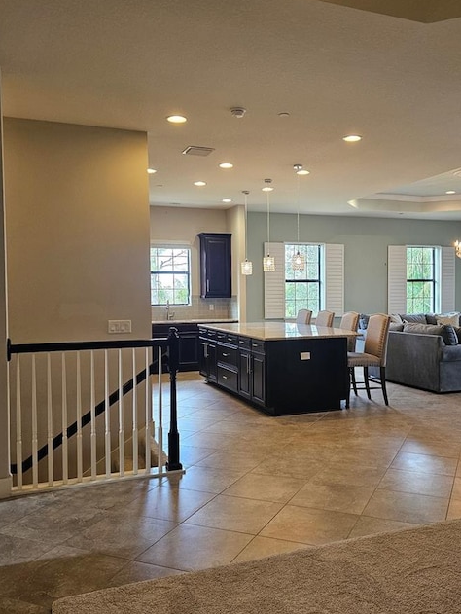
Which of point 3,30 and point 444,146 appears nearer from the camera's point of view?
point 3,30

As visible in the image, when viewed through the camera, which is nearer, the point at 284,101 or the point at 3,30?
the point at 3,30

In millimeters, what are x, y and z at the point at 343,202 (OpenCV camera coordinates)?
(1863, -1709, 8765)

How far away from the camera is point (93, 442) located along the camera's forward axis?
3.70m

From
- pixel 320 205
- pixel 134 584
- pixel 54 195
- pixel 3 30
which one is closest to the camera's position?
pixel 134 584

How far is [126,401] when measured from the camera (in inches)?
195

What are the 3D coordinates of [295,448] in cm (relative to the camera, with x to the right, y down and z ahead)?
(56, 122, 467)

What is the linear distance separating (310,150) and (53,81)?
2.68 meters

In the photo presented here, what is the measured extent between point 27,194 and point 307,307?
257 inches

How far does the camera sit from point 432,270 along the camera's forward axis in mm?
10992

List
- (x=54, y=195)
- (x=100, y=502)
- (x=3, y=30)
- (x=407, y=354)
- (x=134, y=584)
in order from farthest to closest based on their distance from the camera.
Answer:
(x=407, y=354) > (x=54, y=195) > (x=100, y=502) > (x=3, y=30) > (x=134, y=584)

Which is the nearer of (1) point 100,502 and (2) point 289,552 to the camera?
(2) point 289,552

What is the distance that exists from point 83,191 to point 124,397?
1825 millimetres

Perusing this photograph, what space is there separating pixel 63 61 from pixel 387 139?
3.01m

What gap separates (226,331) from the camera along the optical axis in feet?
22.7

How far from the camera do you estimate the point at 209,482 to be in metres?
3.89

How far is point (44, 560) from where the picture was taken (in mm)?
2799

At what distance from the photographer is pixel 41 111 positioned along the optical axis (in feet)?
14.2

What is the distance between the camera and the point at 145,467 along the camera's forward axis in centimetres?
427

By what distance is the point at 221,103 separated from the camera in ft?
13.4

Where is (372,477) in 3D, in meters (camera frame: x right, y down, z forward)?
(1.04, 1.24, 3.89)

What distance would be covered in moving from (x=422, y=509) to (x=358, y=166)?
13.5 feet

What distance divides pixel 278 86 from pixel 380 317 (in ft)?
11.1
